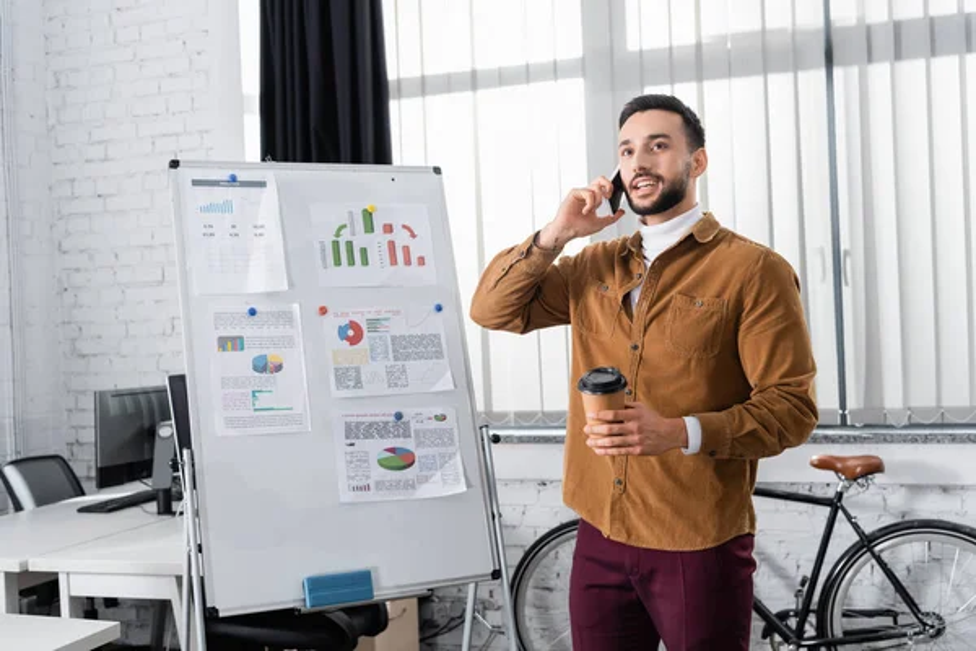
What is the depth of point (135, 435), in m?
3.01
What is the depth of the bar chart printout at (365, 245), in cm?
228.7
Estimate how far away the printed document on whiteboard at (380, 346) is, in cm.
222.7
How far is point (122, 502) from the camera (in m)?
3.13
